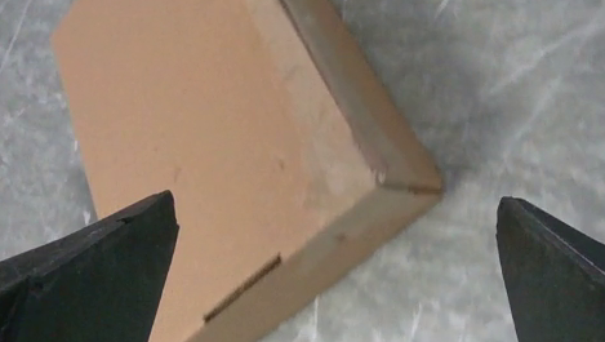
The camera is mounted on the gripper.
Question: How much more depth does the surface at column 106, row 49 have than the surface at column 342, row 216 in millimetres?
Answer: 133

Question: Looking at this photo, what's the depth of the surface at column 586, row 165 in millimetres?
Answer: 230

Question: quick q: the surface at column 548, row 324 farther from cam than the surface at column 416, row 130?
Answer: No

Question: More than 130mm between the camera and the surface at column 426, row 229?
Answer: Yes

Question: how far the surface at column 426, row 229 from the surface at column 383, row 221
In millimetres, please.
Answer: 29

